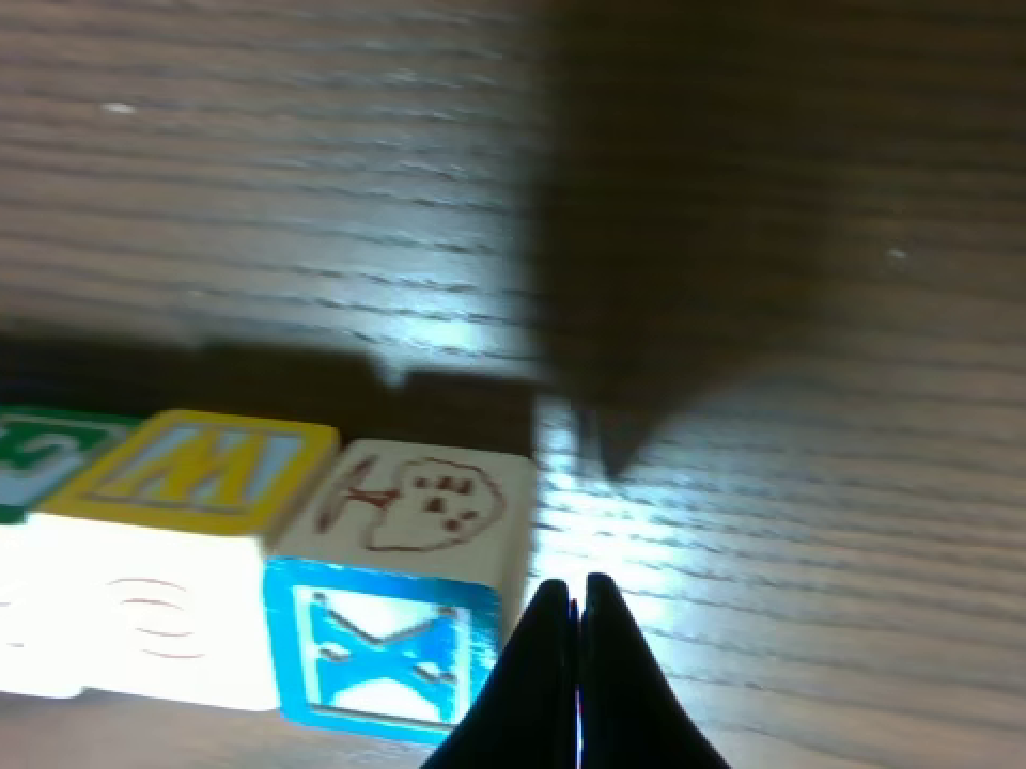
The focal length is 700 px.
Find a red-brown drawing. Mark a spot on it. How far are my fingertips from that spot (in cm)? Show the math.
Where the fingertips would meet: at (563, 636), depth ≈ 9.5 cm
Red-brown drawing: at (439, 505), depth ≈ 9.6 cm
Forward = object depth - fingertip depth = 9.6 - 9.5 = 0.1 cm
Right of the fingertips ≈ -1.7 cm
Down from the fingertips ≈ -1.8 cm
Distance = sqrt(forward^2 + right^2 + down^2) = sqrt(0.1^2 + (-1.7)^2 + (-1.8)^2) = 2.5 cm
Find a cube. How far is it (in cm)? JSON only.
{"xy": [159, 524], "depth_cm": 8.7}
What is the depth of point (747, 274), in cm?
9.4
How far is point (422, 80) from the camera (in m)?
0.088
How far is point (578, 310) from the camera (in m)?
0.099
